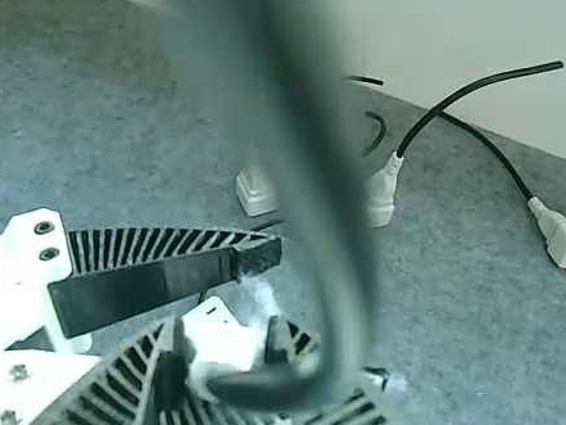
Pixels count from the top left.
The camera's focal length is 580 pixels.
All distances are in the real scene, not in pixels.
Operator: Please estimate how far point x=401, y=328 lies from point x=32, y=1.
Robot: 0.447 metres
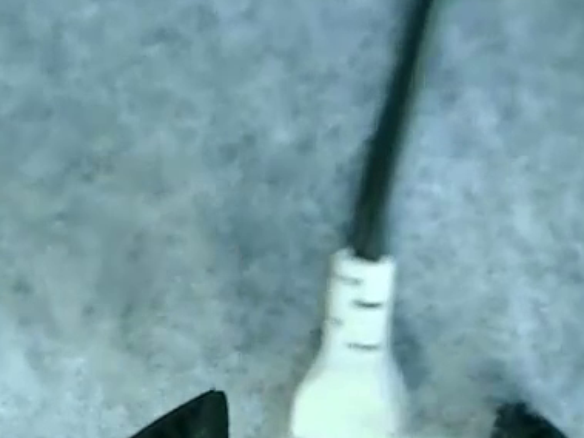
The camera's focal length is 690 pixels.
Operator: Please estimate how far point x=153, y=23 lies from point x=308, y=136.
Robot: 0.027 metres
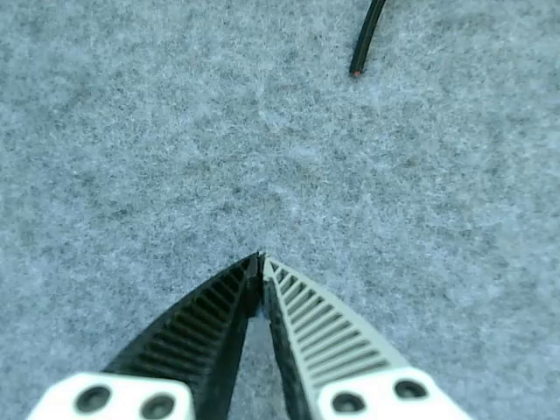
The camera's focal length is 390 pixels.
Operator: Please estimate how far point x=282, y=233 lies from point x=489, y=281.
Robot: 0.070 metres
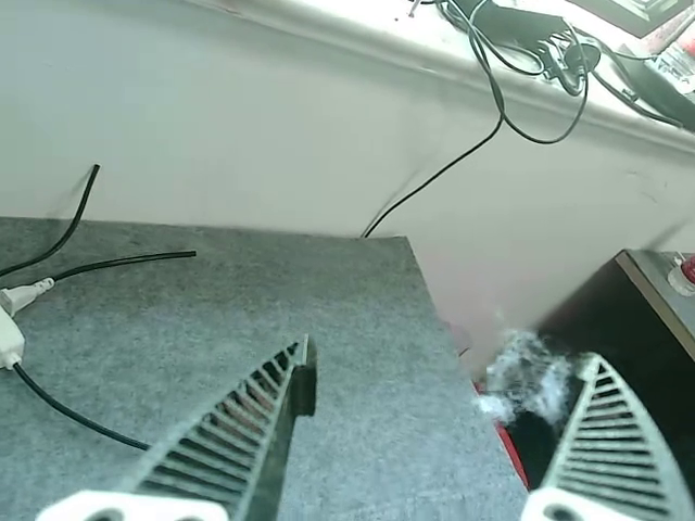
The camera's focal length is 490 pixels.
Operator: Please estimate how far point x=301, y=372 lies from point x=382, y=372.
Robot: 0.383 metres
